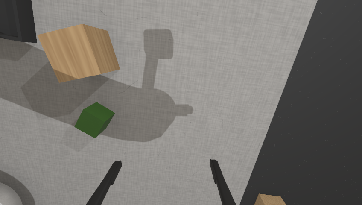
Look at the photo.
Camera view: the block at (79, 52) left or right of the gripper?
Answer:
Easy: left.
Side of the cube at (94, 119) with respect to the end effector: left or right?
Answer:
Looks like left.
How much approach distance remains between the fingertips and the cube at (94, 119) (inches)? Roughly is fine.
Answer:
Roughly 4 in ahead of the tips.
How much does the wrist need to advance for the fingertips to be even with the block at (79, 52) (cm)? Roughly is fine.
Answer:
About 8 cm along the axis.
